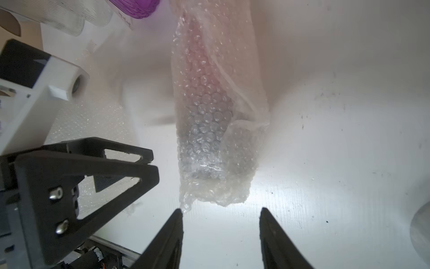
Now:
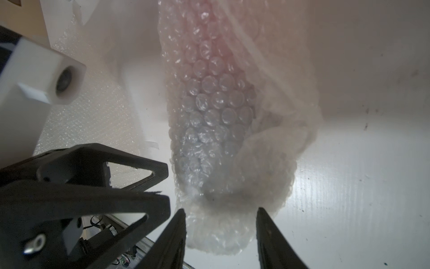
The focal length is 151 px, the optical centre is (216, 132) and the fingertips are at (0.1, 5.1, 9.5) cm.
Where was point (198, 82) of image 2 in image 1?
[200, 97]
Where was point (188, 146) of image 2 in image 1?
[192, 136]
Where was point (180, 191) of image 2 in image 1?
[185, 171]
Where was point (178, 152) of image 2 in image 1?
[185, 142]
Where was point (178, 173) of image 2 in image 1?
[184, 157]
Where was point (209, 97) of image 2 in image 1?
[206, 106]
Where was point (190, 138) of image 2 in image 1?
[194, 131]
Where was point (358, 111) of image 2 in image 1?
[297, 117]
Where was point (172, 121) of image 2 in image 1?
[178, 124]
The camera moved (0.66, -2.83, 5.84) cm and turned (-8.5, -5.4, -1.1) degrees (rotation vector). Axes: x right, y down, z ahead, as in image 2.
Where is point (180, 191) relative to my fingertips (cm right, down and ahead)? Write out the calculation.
In image 1: (185, 171)
Lens distortion: small
Without the rotation = (185, 171) rotated by (8.5, 5.4, 1.1) degrees = (200, 147)
Shift in y = 147 − 191 = -44 px
Pixels from centre = 147 − 132 = 15 px
Depth = (focal length × move down − pixels from centre × move ahead) / shift = (151 × (-2.83) − 15 × 5.84) / (-44) = (-427.33 − 87.6) / (-44) = -514.93 / (-44) = 11.7 cm
Right of the camera ≈ -2.8 cm
Down from the camera ≈ 4.3 cm
Offset = (right, down, depth) − fingertips = (-2.8, 4.3, 11.7) − (0.1, 5.1, 9.5) = (-2.9, -0.8, 2.2) cm
Is that point where the fingertips would close? no
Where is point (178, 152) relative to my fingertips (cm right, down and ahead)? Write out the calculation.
In image 1: (185, 142)
Lens distortion: small
Without the rotation = (185, 142) rotated by (8.5, 5.4, 1.1) degrees = (200, 119)
Shift in y = 119 − 152 = -33 px
Pixels from centre = 119 − 132 = -13 px
Depth = (focal length × move down − pixels from centre × move ahead) / shift = (151 × (-2.83) − (-13) × 5.84) / (-33) = (-427.33 − (-75.92)) / (-33) = -351.41 / (-33) = 10.6 cm
Right of the camera = (x − centre x) × depth / focal length = (178 − 216) × 10.6 / 151 = -2.7 cm
Down from the camera = (y − centre y) × depth / focal length = (152 − 132) × 10.6 / 151 = 1.4 cm
Offset = (right, down, depth) − fingertips = (-2.7, 1.4, 10.6) − (0.1, 5.1, 9.5) = (-2.8, -3.7, 1.1) cm
Is that point where the fingertips would close? no
